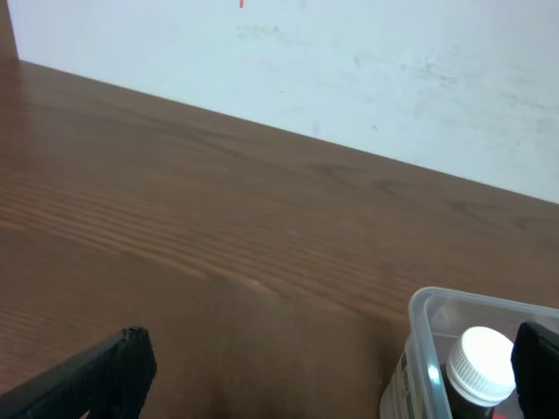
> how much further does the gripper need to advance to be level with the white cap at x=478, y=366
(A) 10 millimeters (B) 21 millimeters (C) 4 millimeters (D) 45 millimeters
D
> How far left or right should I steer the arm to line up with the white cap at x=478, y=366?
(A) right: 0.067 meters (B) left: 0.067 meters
A
